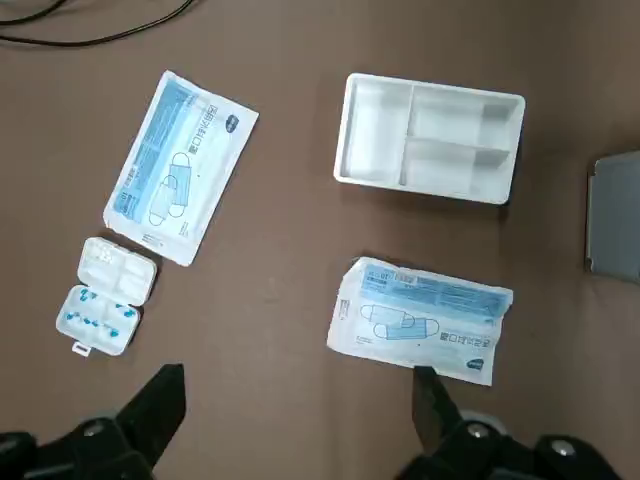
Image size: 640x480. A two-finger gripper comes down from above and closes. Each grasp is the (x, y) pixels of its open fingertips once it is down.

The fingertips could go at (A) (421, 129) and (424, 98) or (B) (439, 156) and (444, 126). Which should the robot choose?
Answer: B

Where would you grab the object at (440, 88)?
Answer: [[423, 150], [426, 129]]

